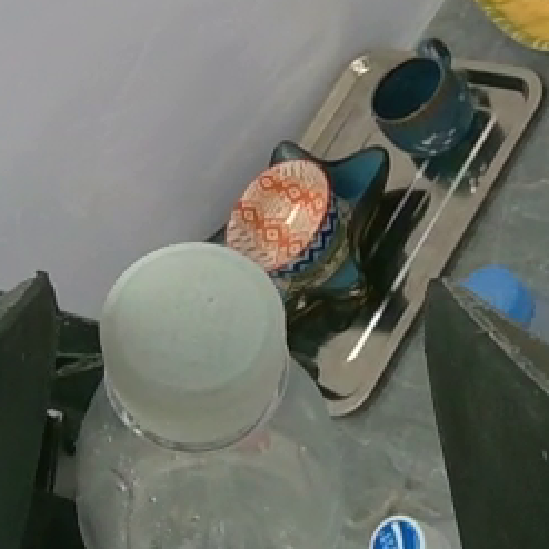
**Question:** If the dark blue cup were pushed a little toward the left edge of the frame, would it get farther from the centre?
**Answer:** no

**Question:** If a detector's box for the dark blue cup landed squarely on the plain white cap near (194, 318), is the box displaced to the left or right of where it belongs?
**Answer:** left

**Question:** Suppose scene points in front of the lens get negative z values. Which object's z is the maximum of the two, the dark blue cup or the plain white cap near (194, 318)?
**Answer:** the plain white cap

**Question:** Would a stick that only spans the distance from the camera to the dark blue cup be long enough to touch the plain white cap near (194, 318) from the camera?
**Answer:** yes

